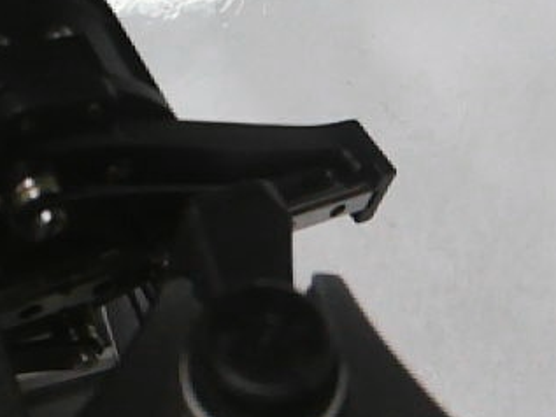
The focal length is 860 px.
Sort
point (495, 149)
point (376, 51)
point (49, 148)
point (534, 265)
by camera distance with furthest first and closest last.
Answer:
point (376, 51) → point (495, 149) → point (534, 265) → point (49, 148)

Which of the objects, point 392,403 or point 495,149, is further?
point 495,149

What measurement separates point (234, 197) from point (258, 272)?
0.058 ft

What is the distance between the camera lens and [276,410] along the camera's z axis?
0.08m

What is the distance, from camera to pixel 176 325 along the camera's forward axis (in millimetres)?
99

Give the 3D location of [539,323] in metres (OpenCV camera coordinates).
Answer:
(0.089, 0.039, 0.305)

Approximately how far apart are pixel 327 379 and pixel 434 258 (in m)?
0.27

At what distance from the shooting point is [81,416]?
8.3cm

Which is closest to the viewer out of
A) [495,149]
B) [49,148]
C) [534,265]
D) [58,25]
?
[49,148]

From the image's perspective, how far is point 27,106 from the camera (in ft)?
0.45

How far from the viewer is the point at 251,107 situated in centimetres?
43.8

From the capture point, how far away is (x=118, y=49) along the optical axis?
16.4 cm

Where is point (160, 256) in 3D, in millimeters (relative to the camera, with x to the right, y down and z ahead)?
(-22, 9, 159)

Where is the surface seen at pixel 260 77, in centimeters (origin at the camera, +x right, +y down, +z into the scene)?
(-0.9, -6.8, 44.4)

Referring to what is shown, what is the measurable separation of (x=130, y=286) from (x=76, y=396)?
2.3 cm

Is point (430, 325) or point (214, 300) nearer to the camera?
point (214, 300)

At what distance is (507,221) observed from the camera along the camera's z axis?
32.7 cm

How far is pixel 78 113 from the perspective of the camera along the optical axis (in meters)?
0.14

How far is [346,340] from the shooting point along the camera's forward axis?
0.310 feet

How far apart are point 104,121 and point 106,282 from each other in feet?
0.10

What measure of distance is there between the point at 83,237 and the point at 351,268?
0.723ft
